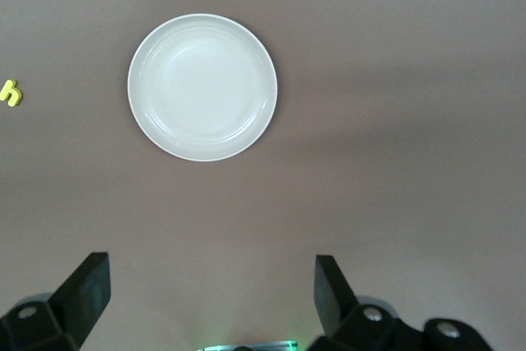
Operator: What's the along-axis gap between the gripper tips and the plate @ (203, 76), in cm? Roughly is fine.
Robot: 33 cm
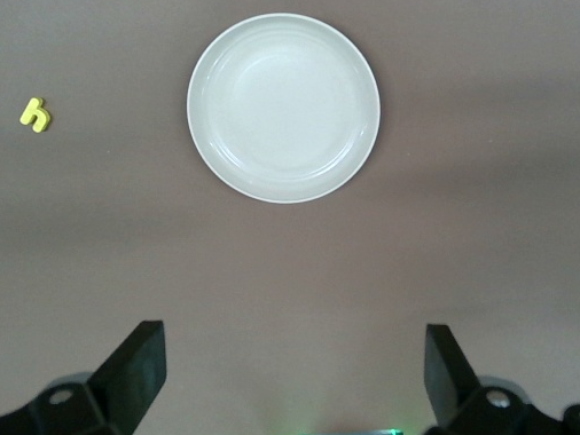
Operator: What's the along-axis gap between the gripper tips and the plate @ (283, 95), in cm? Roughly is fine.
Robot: 32 cm
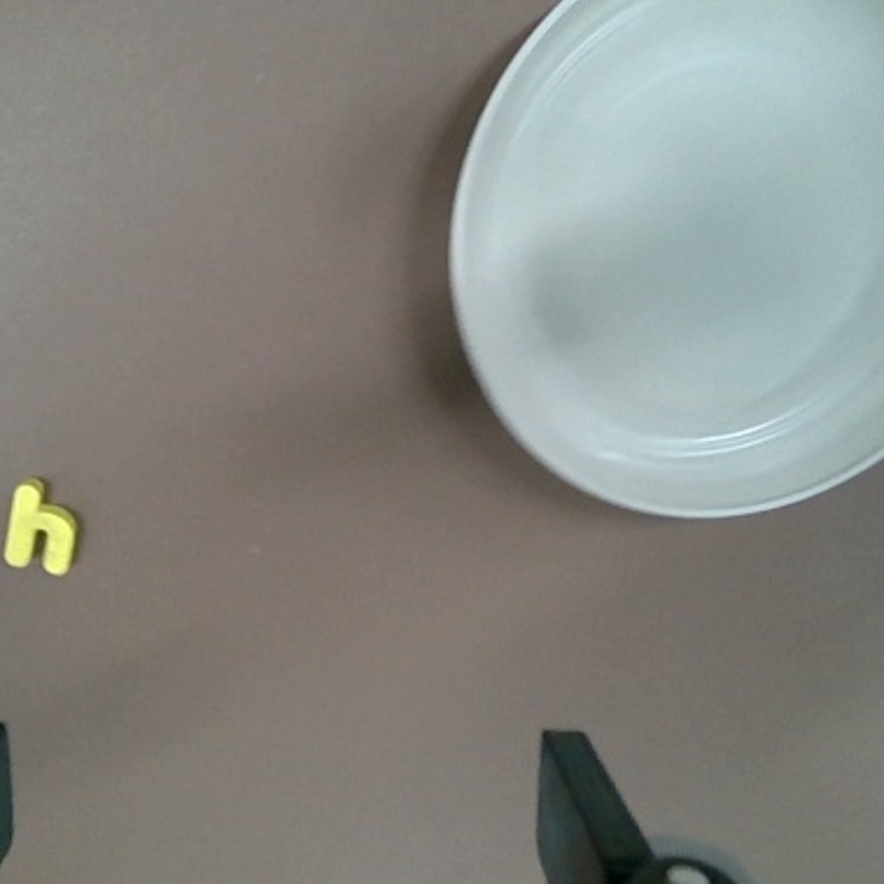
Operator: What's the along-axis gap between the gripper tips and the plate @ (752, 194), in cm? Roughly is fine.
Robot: 16 cm
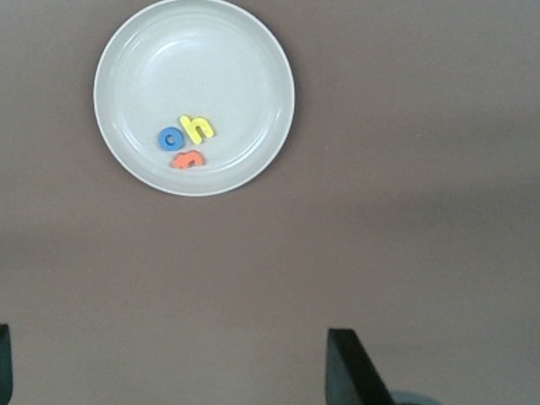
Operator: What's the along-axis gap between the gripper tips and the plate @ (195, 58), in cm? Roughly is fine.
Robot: 39 cm
